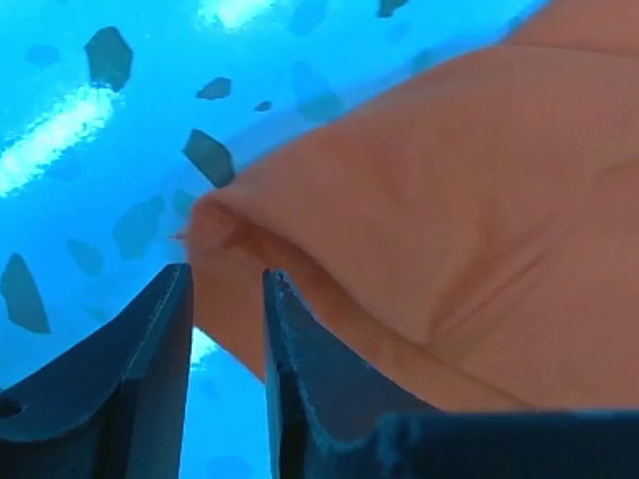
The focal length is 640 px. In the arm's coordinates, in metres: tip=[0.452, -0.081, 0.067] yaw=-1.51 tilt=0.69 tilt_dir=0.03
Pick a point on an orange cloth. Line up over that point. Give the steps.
Orange cloth: pixel (536, 228)
Where the gripper would land: (227, 236)
Offset right in the image ≈ 0.097 m
Offset up in the image ≈ 0.000 m
Image right, in the arm's axes = (cos(yaw), sin(yaw)) = (cos(-1.51), sin(-1.51)) = (0.061, -0.998)
Image up, in the arm's axes = (-sin(yaw), cos(yaw)) = (0.998, 0.061)
Move = offset right × image right + offset up × image up = 0.097 × (0.061, -0.998) + 0.000 × (0.998, 0.061) = (0.006, -0.097) m
Goal = tip + move = (0.452, -0.081) + (0.006, -0.097) = (0.458, -0.178) m
Length of the move = √(0.006² + (-0.097)²) = 0.097 m
Lined up before the move (within 0.02 m)? 0.097 ≥ 0.02, so no
